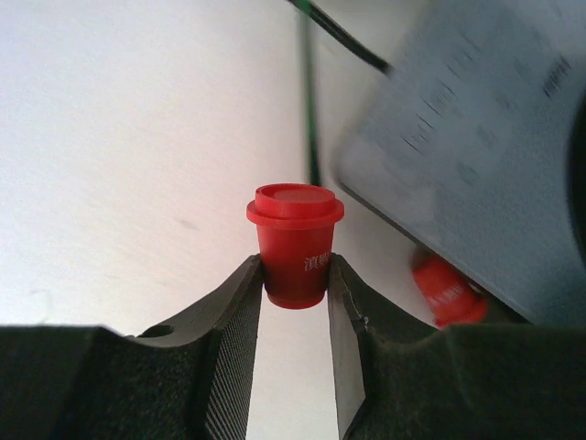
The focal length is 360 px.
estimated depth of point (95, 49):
20.3 cm.
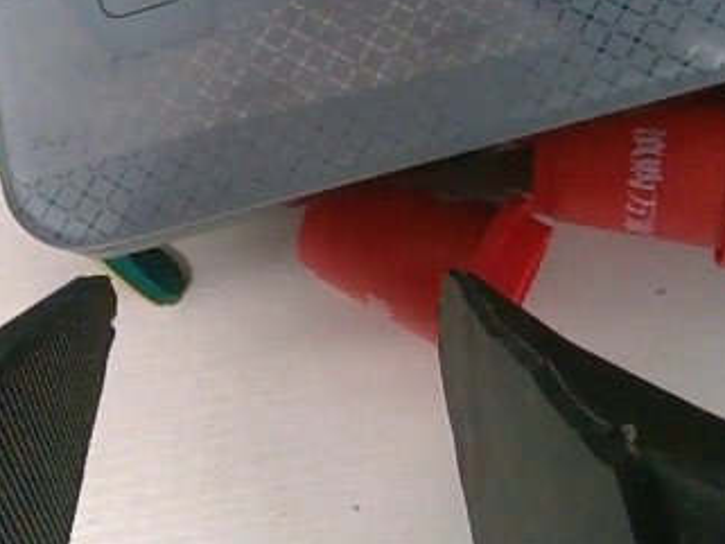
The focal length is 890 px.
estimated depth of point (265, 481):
19.1 cm.
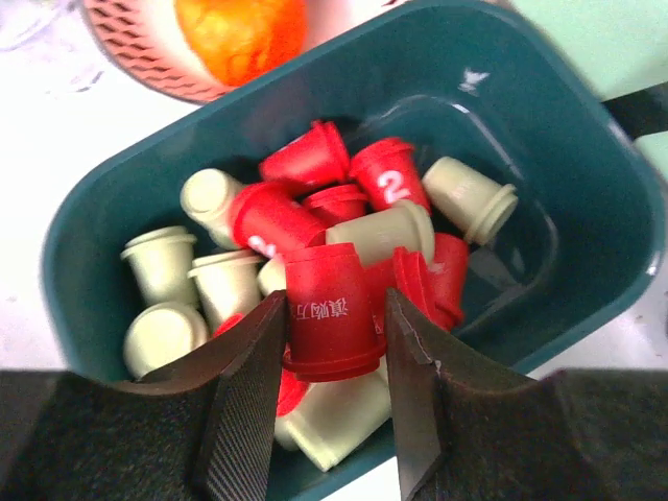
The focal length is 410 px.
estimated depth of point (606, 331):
21.4 cm.
